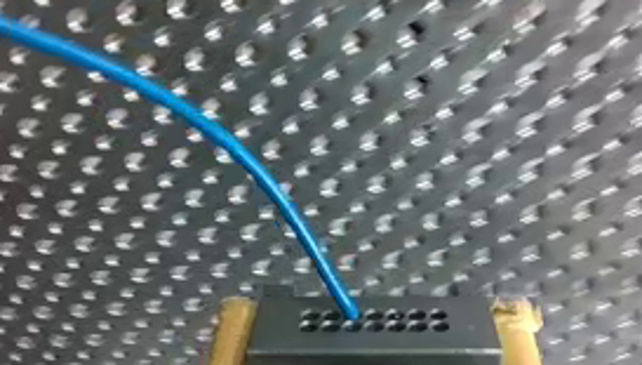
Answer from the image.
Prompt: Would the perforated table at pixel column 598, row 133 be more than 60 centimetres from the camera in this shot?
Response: No.

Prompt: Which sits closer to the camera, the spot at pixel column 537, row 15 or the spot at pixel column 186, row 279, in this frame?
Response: The spot at pixel column 537, row 15.

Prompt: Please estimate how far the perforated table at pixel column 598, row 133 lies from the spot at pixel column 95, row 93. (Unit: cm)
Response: Around 19.2 centimetres.

